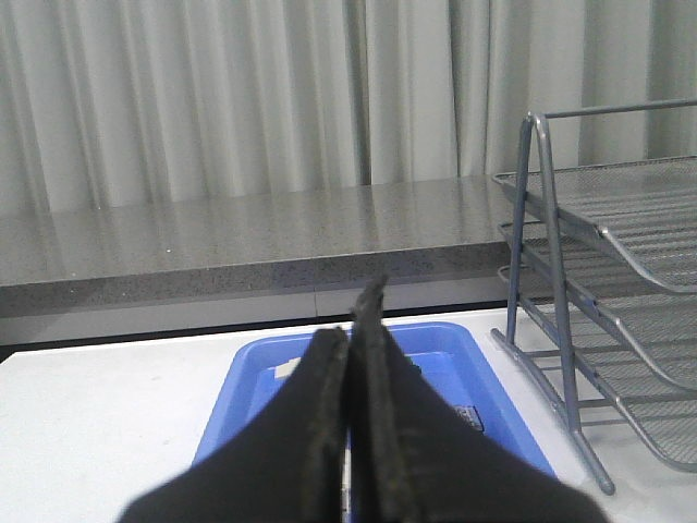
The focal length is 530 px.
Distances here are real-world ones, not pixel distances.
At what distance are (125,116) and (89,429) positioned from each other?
35.07 inches

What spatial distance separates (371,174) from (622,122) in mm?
597

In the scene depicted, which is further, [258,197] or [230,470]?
[258,197]

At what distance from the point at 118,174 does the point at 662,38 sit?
1281 millimetres

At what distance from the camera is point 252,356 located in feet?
1.967

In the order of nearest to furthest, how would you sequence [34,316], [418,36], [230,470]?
[230,470] < [34,316] < [418,36]

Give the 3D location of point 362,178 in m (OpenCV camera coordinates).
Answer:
(0.030, -0.142, 1.277)

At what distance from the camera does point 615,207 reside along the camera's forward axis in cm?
61.6

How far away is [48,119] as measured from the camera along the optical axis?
47.52 inches

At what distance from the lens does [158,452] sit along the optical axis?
1.589 feet

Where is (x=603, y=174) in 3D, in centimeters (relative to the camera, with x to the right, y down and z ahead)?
(31.1, -7.6, 65.6)

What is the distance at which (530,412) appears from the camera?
49.6 cm

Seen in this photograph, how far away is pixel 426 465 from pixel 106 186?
4.399 feet

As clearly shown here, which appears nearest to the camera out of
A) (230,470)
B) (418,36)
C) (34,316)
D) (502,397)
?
(230,470)

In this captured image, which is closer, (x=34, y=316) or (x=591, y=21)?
(x=34, y=316)

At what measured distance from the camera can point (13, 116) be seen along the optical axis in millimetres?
1222

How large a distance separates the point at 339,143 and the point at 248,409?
0.812 meters

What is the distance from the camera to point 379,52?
1.188 metres

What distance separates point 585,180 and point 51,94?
1.128 metres

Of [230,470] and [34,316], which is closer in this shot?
[230,470]

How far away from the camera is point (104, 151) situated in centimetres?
123.2

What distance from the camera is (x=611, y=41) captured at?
122.8cm

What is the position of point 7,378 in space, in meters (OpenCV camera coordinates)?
(-0.414, 0.171, 0.651)
